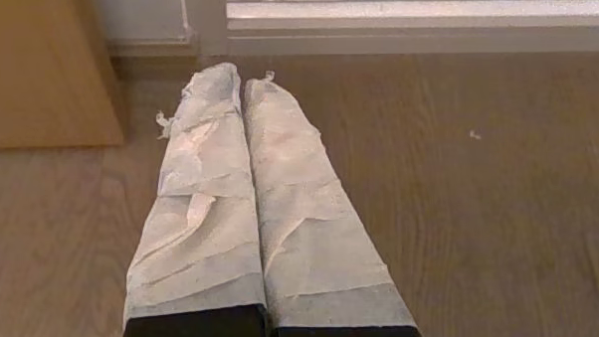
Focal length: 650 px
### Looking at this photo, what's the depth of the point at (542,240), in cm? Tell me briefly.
77.2 cm or so.

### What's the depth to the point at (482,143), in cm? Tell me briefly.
80.8 cm, roughly.

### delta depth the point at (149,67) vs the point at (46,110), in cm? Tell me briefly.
My estimate is 14.3 cm.

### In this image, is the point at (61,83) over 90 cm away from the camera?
No.

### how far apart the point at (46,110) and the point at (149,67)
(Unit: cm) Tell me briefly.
That's roughly 17.7 cm.

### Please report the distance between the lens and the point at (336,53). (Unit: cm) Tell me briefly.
83.6 cm or so.

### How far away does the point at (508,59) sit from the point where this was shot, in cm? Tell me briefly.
The point at (508,59) sits about 85.6 cm away.

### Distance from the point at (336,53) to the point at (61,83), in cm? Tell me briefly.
Estimated: 37.0 cm.

